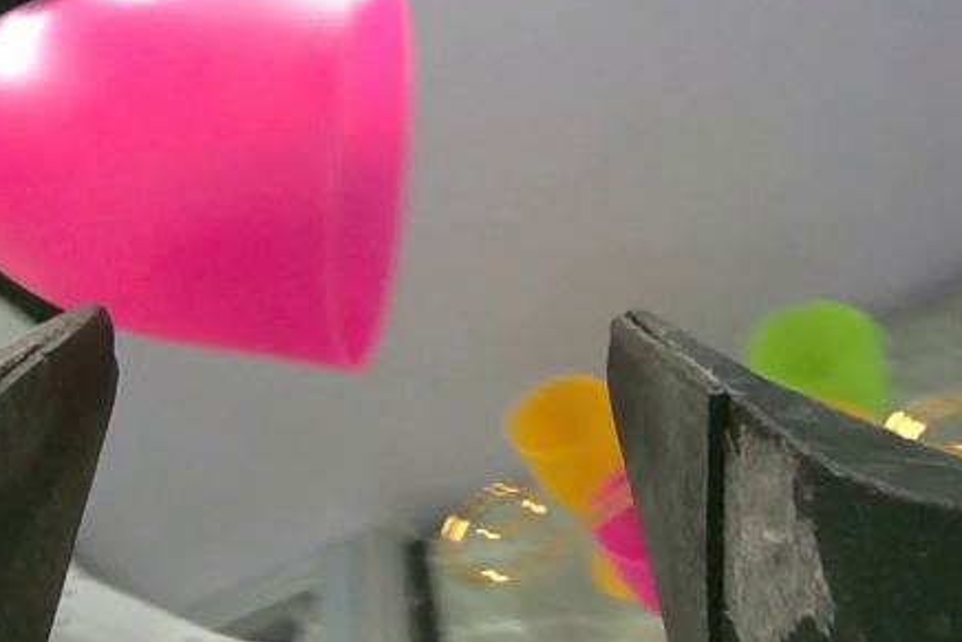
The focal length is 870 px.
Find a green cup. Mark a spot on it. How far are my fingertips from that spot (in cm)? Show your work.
Where the fingertips would meet: at (378, 314), depth ≈ 14.9 cm
Green cup: at (817, 345), depth ≈ 61.6 cm
Forward = object depth - fingertip depth = 61.6 - 14.9 = 46.7 cm
Right of the fingertips ≈ 30.4 cm
Down from the fingertips ≈ 7.5 cm
Total distance = √(forward² + right² + down²) = √(46.7² + 30.4² + 7.5²) = 56.2 cm
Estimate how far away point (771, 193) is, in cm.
77.0
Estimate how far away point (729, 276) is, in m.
0.800
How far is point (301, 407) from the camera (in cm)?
83.0
